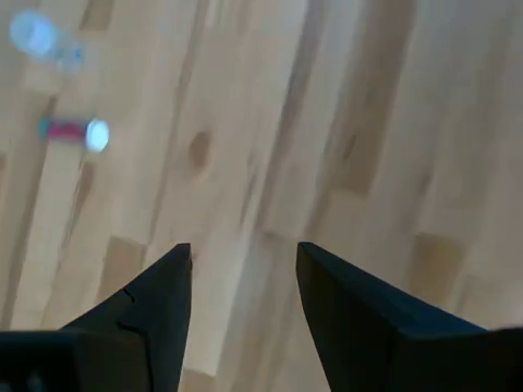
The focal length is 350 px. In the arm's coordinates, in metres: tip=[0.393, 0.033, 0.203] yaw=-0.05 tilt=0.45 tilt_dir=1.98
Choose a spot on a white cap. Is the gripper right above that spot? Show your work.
White cap: at (98, 130)
Going straight down, the gripper lands at: (276, 228)
Offset right in the image ≈ -0.167 m
Offset up in the image ≈ 0.091 m
Image right, in the arm's axes = (cos(yaw), sin(yaw)) = (cos(-0.05), sin(-0.05)) = (0.999, -0.050)
Image up, in the arm's axes = (-sin(yaw), cos(yaw)) = (0.050, 0.999)
Move = offset right × image right + offset up × image up = -0.167 × (0.999, -0.050) + 0.091 × (0.050, 0.999) = (-0.162, 0.099) m
Target = tip + move = (0.393, 0.033) + (-0.162, 0.099) = (0.231, 0.132) m
Distance to move = √((-0.162)² + 0.099²) = 0.190 m
Lined up (within 0.02 m)? 0.190 ≥ 0.02, so no
